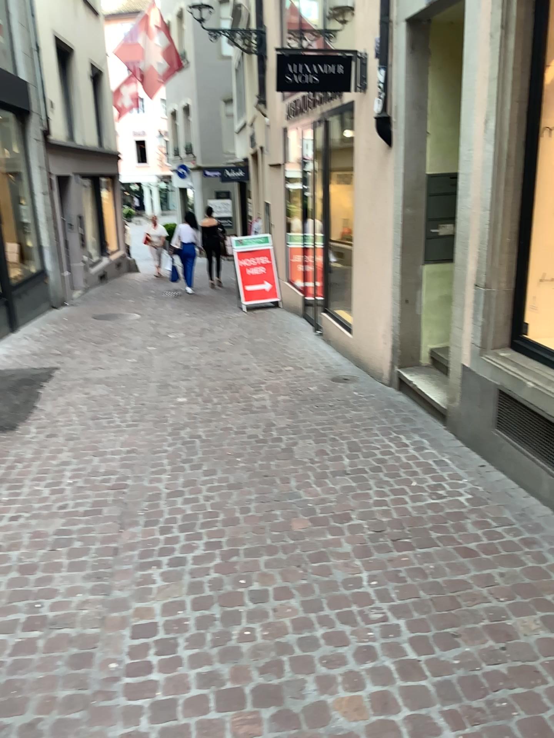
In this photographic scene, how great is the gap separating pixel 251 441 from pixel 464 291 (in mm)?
1689

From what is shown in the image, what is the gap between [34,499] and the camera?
3463 millimetres

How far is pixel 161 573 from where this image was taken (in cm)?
268

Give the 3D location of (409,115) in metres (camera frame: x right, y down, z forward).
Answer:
(0.99, -1.83, 4.55)

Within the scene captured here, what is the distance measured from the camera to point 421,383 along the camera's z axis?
15.7ft

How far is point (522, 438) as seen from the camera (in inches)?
128

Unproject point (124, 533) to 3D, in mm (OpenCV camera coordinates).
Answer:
(-752, 855, 3039)

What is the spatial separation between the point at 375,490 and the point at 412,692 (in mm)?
1473

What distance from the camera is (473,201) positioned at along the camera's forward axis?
3539 mm

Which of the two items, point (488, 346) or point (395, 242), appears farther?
point (395, 242)

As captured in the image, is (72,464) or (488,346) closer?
(488,346)

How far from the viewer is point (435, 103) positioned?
476 cm

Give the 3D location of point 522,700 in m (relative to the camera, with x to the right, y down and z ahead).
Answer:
(0.76, 1.04, 1.88)

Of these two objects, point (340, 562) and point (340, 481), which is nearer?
point (340, 562)

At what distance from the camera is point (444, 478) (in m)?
3.45

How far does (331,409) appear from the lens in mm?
4730

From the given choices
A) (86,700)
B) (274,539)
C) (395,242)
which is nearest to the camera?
(86,700)

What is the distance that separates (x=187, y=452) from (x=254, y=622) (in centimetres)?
182

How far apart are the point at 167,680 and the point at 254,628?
0.37 meters

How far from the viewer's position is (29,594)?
257 cm

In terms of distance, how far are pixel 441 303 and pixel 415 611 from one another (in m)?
2.77

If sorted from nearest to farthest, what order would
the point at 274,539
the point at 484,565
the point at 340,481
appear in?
the point at 484,565 < the point at 274,539 < the point at 340,481

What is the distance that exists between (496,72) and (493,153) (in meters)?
0.41
